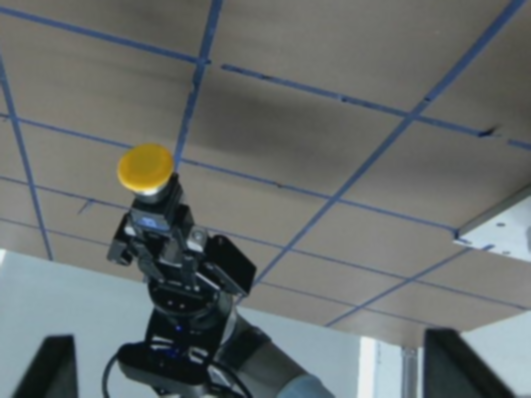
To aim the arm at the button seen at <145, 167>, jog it 5.6 cm to the left and 1.4 cm up.
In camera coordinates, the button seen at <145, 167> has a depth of 41.5 cm.
